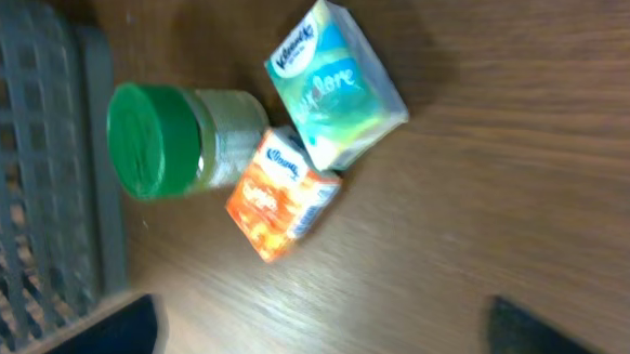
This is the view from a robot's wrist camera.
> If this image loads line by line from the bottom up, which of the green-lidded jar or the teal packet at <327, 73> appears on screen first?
the green-lidded jar
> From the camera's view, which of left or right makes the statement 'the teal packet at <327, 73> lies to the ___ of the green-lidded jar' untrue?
left
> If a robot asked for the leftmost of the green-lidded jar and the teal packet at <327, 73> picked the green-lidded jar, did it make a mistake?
no
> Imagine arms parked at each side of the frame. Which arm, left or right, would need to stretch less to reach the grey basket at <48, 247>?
left
